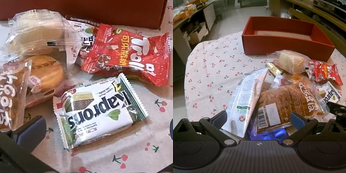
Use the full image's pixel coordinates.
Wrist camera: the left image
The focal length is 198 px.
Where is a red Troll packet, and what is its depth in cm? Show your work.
Location: (132, 56)
Edge pixels: (90, 49), (170, 60)
Size in pixels = √((170 − 90)² + (60 − 49)²) = 81 px
Real size ≈ 9.7 cm
Distance from the camera = focal length × real size ÷ size in pixels = 198 × 9.7 ÷ 81 = 23.7 cm
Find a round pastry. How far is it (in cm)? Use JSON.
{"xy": [45, 74], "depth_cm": 20.1}
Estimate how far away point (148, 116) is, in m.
0.203
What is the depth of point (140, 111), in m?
0.194
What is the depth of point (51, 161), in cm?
17.6
